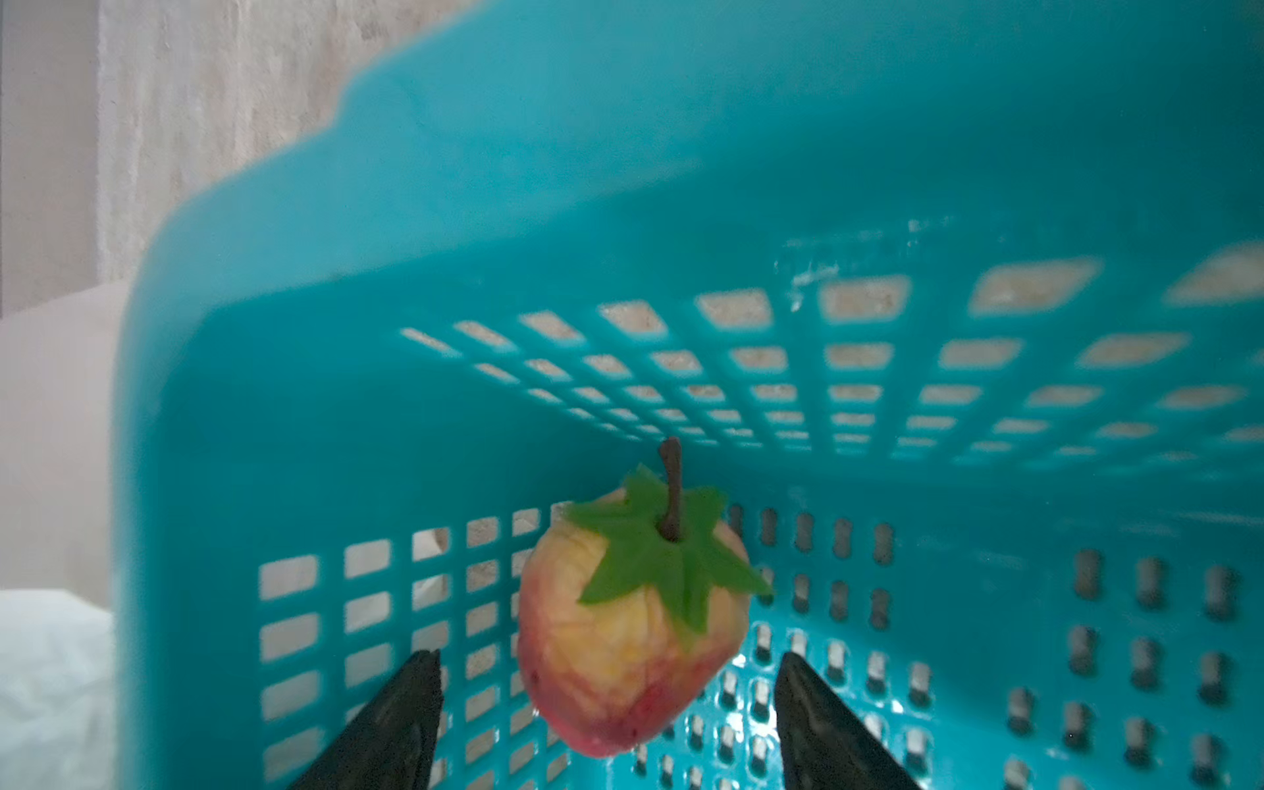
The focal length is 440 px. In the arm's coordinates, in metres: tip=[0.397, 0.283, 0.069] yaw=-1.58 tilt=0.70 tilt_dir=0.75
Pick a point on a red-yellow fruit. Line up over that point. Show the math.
Red-yellow fruit: pixel (612, 670)
Where the gripper would land: (606, 673)
Offset right in the picture ≈ 0.004 m
Offset up in the picture ≈ 0.004 m
Picture right, in the arm's axes = (cos(yaw), sin(yaw)) = (cos(-1.58), sin(-1.58)) = (-0.009, -1.000)
Picture up, in the arm's axes = (-sin(yaw), cos(yaw)) = (1.000, -0.009)
Move = offset right * picture right + offset up * picture up = 0.004 * (-0.009, -1.000) + 0.004 * (1.000, -0.009) = (0.004, -0.004) m
Goal = tip + move = (0.397, 0.283) + (0.004, -0.004) = (0.401, 0.279) m
Length of the move = sqrt(0.004^2 + (-0.004)^2) = 0.006 m
Lined up before moving (within 0.02 m)? 0.006 < 0.02, so yes
